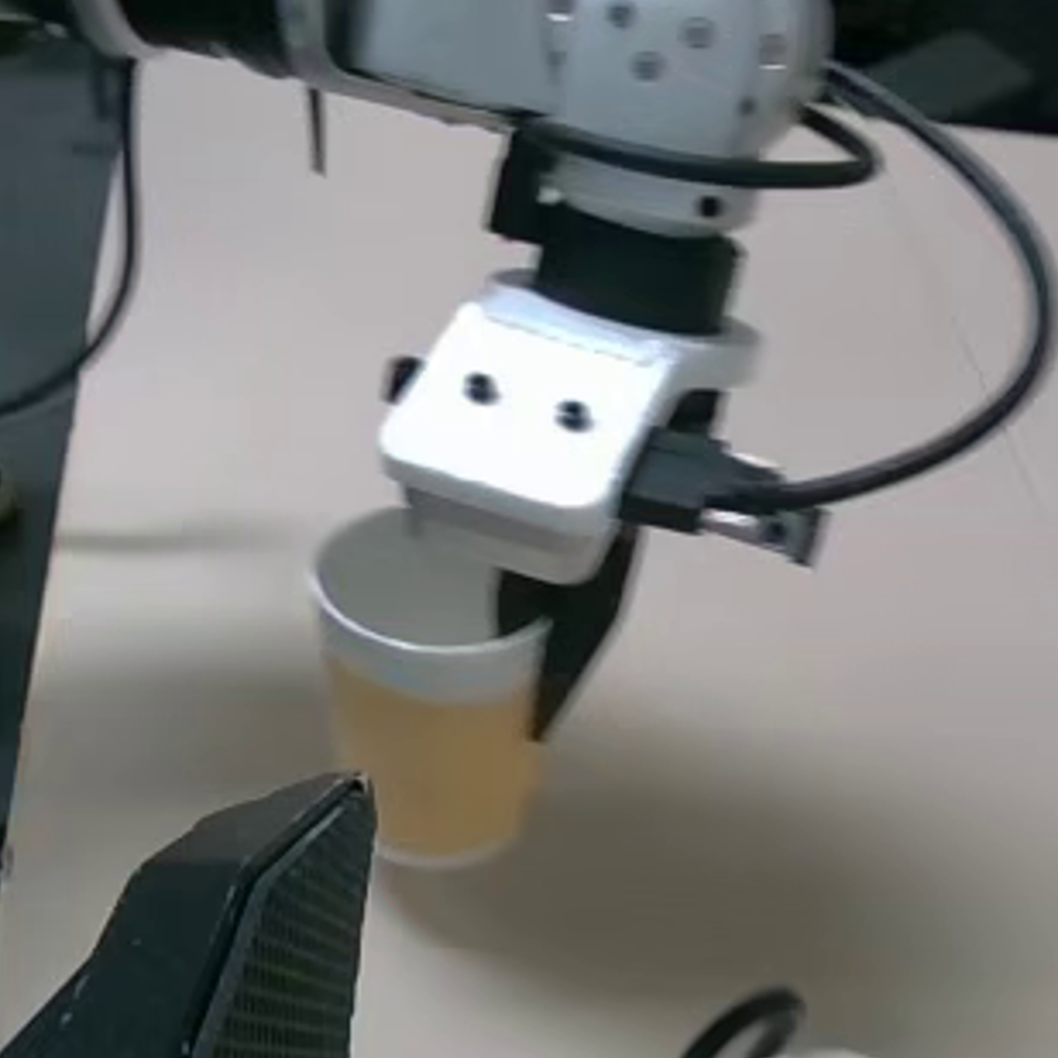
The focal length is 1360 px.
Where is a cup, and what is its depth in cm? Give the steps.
Position in the image: (427, 681)
Endpoints: (332, 702), (535, 670)
Size in the image = √((535 - 332)² + (702 - 670)²) = 206 px
Actual size ≈ 5.4 cm
Depth = focal length × actual size / size in the image = 1360 × 5.4 / 206 = 35.7 cm
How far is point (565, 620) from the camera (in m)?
0.343
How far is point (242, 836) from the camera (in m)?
0.085
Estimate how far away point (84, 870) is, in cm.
39.4
